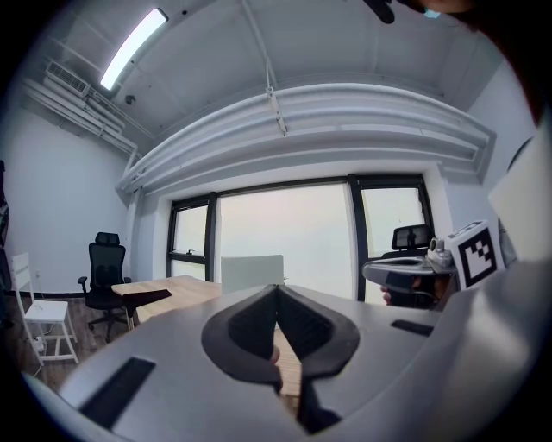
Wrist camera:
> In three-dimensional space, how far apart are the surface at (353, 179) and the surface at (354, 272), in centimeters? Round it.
around 93 centimeters
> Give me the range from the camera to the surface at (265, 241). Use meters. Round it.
around 1.42 meters
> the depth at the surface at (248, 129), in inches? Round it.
around 37 inches
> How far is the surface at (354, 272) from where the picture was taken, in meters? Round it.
around 1.10 meters
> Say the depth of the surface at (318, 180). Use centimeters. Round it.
around 132 centimeters
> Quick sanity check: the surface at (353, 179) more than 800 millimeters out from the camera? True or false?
true
